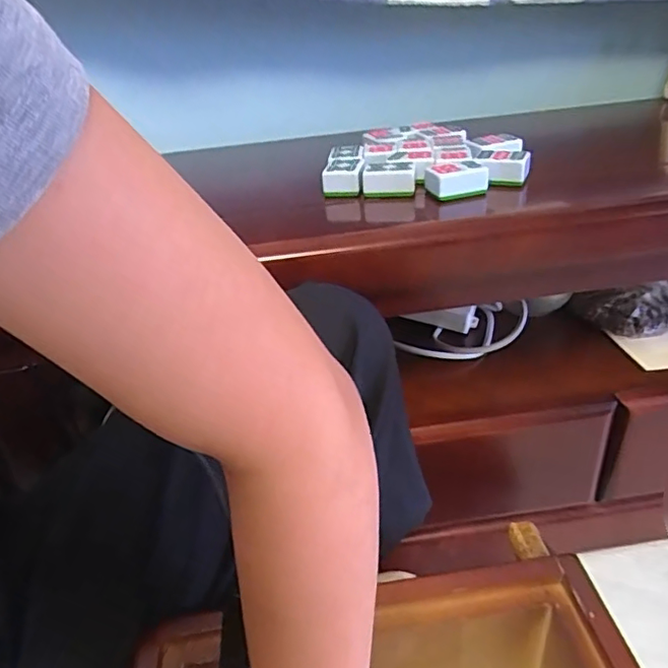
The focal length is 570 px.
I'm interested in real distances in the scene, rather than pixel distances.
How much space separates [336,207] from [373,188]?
38mm

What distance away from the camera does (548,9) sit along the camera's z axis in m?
0.725

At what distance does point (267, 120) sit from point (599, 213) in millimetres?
422

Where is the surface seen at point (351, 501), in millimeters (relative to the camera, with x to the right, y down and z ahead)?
(7, 66, 225)

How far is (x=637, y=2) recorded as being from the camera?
0.706 metres

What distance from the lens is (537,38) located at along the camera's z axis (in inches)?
30.19

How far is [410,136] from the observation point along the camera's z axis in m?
0.613

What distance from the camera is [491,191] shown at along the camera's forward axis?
1.722 feet

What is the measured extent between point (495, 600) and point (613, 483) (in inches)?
14.91

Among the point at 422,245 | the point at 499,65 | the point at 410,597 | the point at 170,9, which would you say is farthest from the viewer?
the point at 499,65

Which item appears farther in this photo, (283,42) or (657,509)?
(657,509)

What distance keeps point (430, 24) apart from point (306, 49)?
0.570 feet

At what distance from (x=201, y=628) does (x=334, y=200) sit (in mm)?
367

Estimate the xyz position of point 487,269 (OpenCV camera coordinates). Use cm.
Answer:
(13.6, -5.7, 50.2)

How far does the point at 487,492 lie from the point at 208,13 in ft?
1.970

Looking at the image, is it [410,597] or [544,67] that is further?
[544,67]

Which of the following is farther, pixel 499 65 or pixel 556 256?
pixel 499 65

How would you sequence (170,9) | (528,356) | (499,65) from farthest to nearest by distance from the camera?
(499,65)
(528,356)
(170,9)

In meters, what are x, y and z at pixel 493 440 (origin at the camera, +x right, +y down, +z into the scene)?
(0.169, 0.112, 0.599)

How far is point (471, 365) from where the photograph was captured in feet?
2.223

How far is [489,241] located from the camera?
474mm

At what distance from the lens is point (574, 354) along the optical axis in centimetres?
68.6

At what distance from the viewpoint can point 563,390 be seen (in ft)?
2.062
